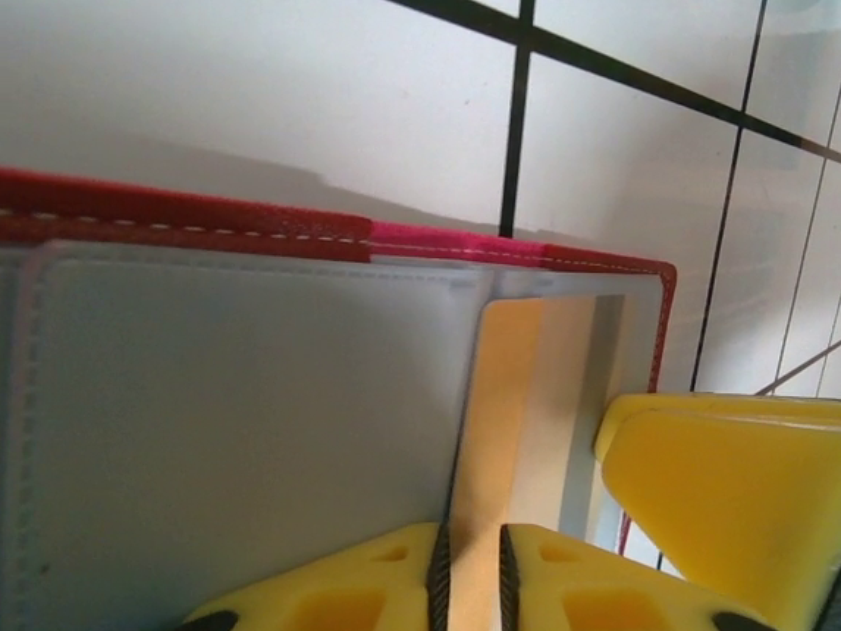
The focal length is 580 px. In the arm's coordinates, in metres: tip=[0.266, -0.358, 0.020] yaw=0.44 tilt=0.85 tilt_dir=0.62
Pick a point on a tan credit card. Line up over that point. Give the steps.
Tan credit card: pixel (512, 408)
Going straight down, the gripper lands at: (443, 531)
Offset right in the image ~ 0.018 m
Offset up in the image ~ 0.016 m
Image right, in the arm's axes = (cos(yaw), sin(yaw)) = (cos(0.44), sin(0.44)) = (0.905, 0.426)
Image up, in the arm's axes = (-sin(yaw), cos(yaw)) = (-0.426, 0.905)
Move = offset right * image right + offset up * image up = 0.018 * (0.905, 0.426) + 0.016 * (-0.426, 0.905) = (0.009, 0.022) m
Target = tip + move = (0.266, -0.358) + (0.009, 0.022) = (0.275, -0.336) m
Distance to move = sqrt(0.009**2 + 0.022**2) = 0.024 m
Lined up before moving (within 0.02 m)? 0.024 >= 0.02, so no
